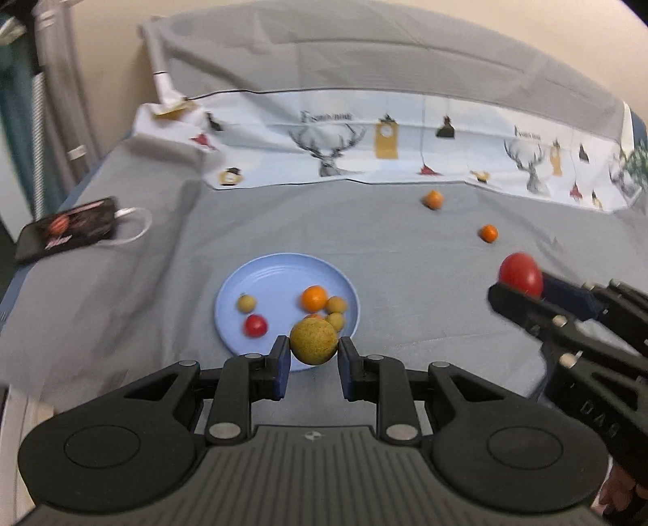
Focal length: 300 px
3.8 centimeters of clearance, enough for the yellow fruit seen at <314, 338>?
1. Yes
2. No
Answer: 1. Yes
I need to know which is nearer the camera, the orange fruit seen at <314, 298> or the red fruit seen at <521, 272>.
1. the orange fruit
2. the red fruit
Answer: 2. the red fruit
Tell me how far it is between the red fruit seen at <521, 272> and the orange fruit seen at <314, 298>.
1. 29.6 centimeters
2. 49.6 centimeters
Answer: 1. 29.6 centimeters
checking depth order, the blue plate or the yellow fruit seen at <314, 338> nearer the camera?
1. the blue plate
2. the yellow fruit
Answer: 2. the yellow fruit
